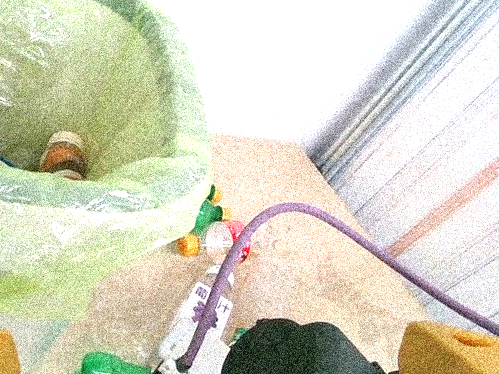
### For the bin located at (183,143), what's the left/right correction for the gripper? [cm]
left: 1.1 cm

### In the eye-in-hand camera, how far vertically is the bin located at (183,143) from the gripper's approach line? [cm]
up: 0.8 cm

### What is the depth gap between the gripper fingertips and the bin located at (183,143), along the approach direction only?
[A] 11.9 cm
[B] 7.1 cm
A

